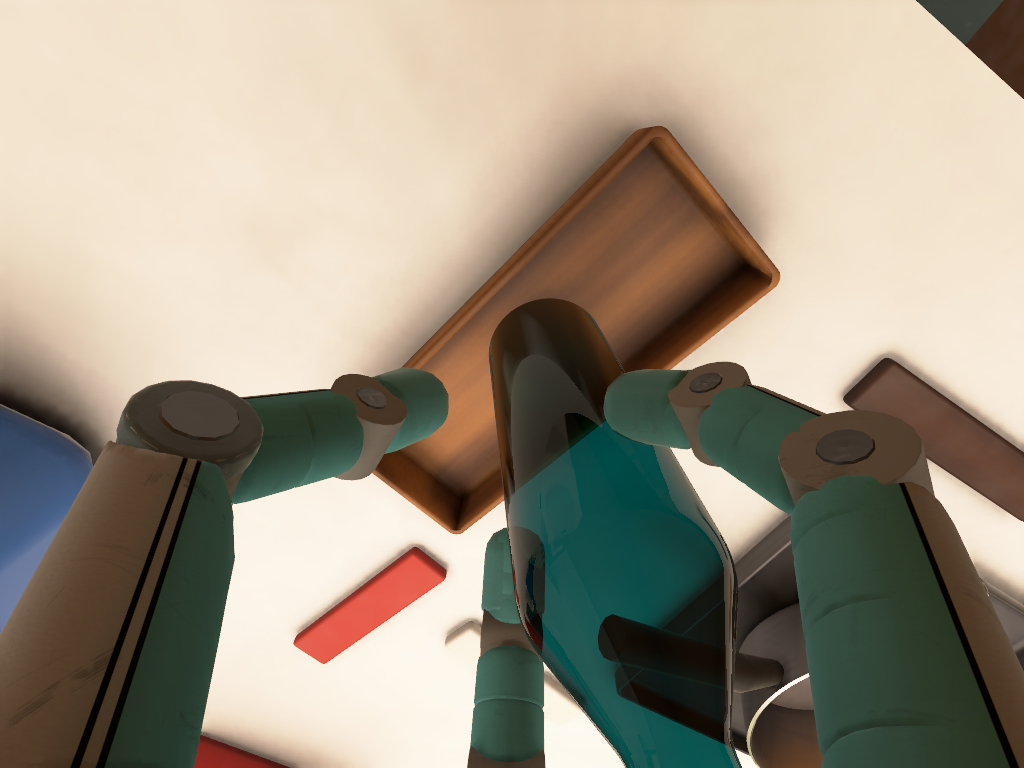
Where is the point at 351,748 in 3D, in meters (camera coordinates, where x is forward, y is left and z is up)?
(0.453, 0.145, -0.329)

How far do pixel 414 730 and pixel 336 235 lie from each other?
0.419m

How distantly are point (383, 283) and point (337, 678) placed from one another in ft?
1.105

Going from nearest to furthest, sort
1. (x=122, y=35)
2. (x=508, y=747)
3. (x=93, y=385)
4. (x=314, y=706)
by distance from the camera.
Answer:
(x=508, y=747)
(x=122, y=35)
(x=93, y=385)
(x=314, y=706)

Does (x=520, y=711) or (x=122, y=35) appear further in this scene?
(x=122, y=35)

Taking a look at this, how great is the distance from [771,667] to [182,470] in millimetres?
344

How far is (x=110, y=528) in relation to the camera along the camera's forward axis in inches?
2.65

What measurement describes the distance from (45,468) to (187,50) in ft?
0.759

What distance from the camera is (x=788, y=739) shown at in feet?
1.214

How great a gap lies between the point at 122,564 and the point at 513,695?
0.120m

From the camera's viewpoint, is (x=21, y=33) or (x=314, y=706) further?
(x=314, y=706)

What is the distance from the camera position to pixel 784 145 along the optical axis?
0.231 metres

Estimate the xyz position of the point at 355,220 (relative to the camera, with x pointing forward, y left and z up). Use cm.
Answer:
(25.4, 7.9, 8.3)

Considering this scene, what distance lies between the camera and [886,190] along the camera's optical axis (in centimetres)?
23.7

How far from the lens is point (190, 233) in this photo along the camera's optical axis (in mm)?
260

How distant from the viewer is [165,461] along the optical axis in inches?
3.09

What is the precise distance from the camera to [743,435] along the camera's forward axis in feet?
0.348

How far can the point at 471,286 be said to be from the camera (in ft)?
0.871

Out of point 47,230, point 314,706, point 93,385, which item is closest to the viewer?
point 47,230

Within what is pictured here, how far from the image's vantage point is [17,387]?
0.999 feet

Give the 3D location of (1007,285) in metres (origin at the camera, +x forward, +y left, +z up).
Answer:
(0.254, -0.251, 0.050)

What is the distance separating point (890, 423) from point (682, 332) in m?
0.170

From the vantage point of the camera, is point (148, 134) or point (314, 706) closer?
point (148, 134)
